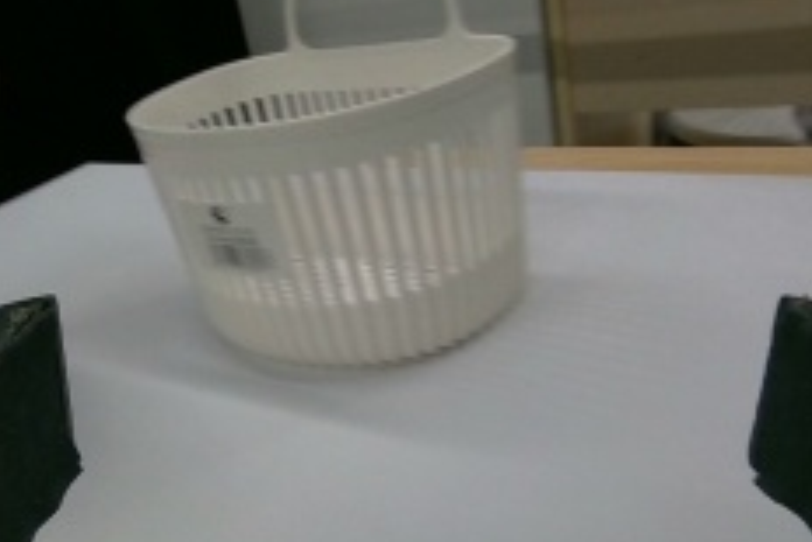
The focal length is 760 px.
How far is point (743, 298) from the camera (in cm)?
27.9
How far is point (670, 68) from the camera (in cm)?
134.5
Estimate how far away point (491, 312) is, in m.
0.29
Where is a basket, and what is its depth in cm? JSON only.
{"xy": [355, 218], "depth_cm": 25.6}
